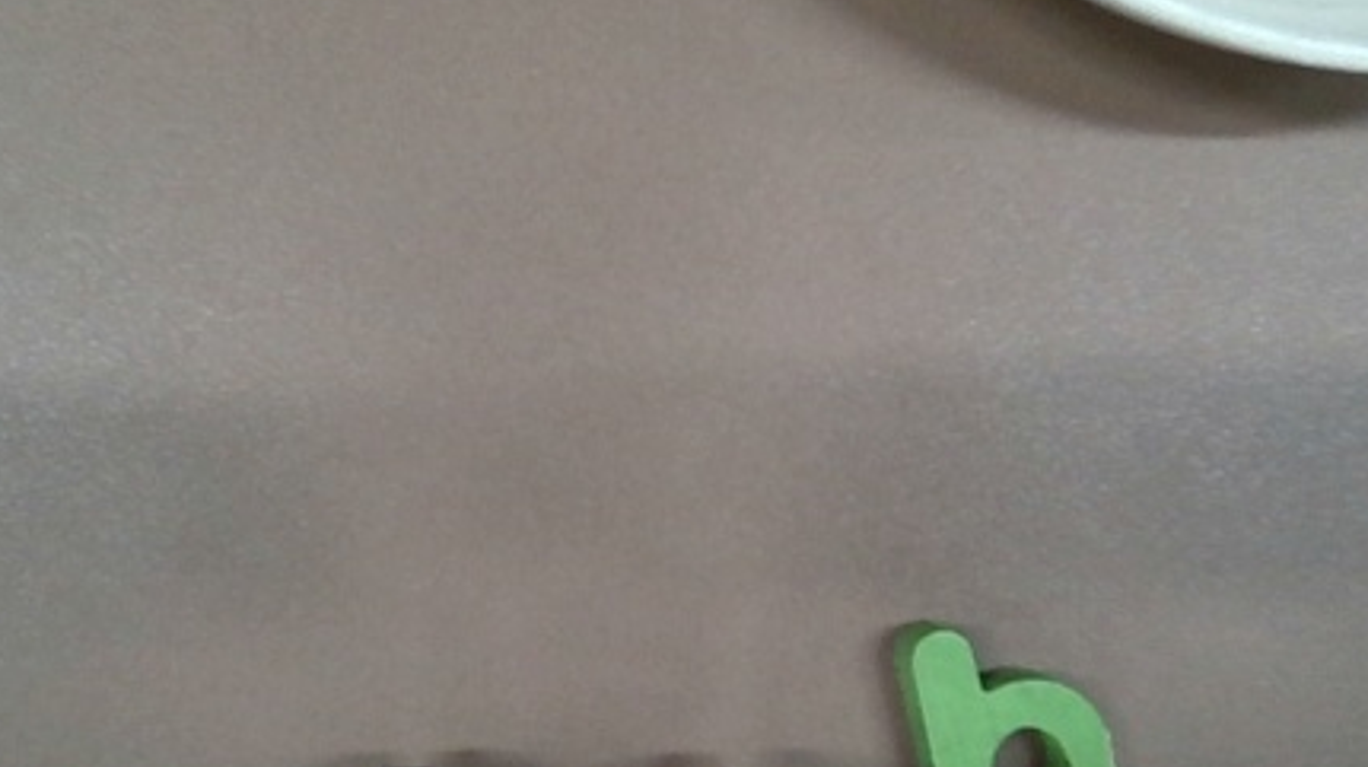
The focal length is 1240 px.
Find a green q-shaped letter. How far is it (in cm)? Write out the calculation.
Pixel: (962, 717)
Opposite edges: (920, 755), (1097, 715)
Size in the image = √((1097 - 920)² + (755 - 715)²) = 181 px
True size ≈ 2.4 cm
Distance = focal length · true size / size in the image = 1240 · 2.4 / 181 = 16.4 cm
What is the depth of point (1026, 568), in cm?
16.8
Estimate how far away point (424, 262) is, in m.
0.164
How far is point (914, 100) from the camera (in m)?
0.168
